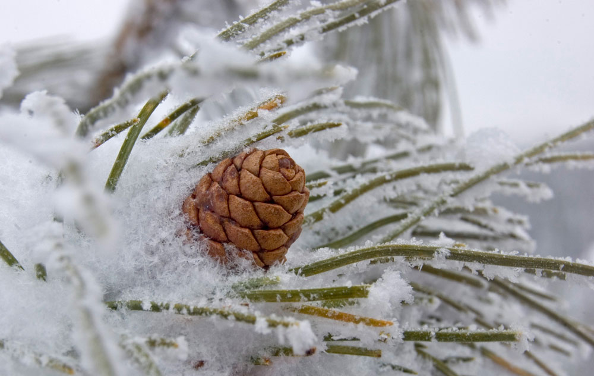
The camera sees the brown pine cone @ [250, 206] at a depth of 9.0 cm.
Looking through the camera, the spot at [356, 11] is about 10.7 cm away.
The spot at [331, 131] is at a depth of 10.8 cm.
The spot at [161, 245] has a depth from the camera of 9.6 cm.
